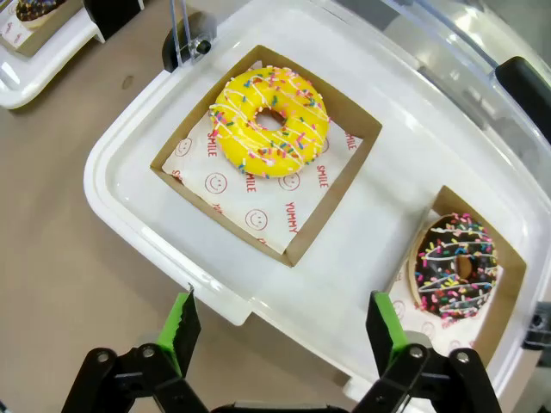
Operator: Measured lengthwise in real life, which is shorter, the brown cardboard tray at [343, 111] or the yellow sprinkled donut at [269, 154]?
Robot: yellow sprinkled donut
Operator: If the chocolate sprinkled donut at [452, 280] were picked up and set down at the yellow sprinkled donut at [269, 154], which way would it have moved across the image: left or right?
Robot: left
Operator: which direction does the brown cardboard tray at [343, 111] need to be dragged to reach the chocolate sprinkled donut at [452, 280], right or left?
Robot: right
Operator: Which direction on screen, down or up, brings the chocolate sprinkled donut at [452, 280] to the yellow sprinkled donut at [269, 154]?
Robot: up
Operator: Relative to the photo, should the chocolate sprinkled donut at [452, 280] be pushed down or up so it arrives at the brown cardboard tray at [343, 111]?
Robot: up
